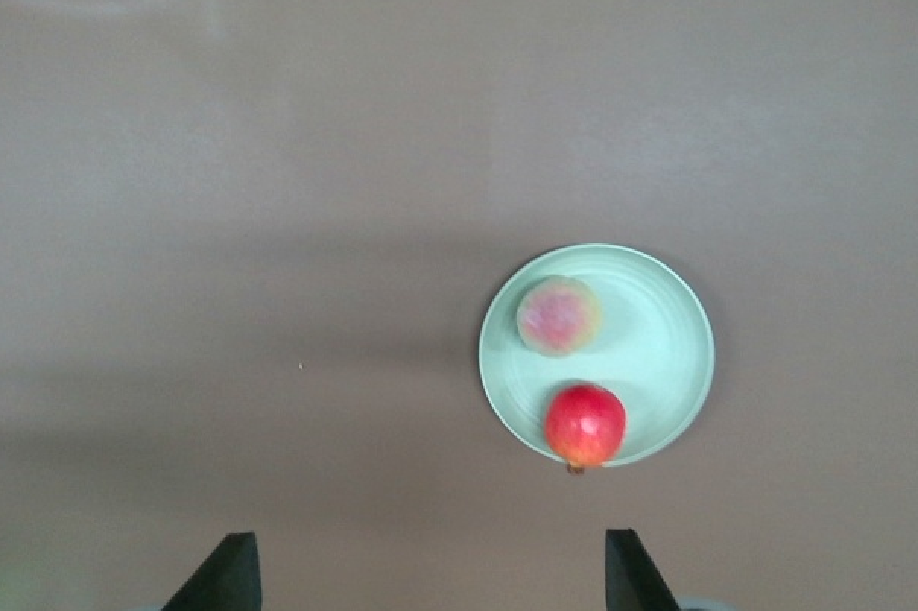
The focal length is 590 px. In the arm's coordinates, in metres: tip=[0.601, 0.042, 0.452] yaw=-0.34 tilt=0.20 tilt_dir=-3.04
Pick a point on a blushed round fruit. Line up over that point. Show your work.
Blushed round fruit: at (561, 315)
Where the gripper would land: (532, 307)
Offset right in the image ≈ 0.027 m
Offset up in the image ≈ -0.006 m
Image right, in the arm's axes = (cos(yaw), sin(yaw)) = (cos(-0.34), sin(-0.34)) = (0.943, -0.333)
Image up, in the arm's axes = (-sin(yaw), cos(yaw)) = (0.333, 0.943)
Move = offset right * image right + offset up * image up = 0.027 * (0.943, -0.333) + (-0.006) * (0.333, 0.943) = (0.023, -0.015) m
New position = tip + move = (0.601, 0.042) + (0.023, -0.015) = (0.624, 0.027) m
Distance to move = sqrt(0.023^2 + (-0.015)^2) = 0.027 m
Lined up to begin with (within 0.02 m)? 0.027 >= 0.02, so no
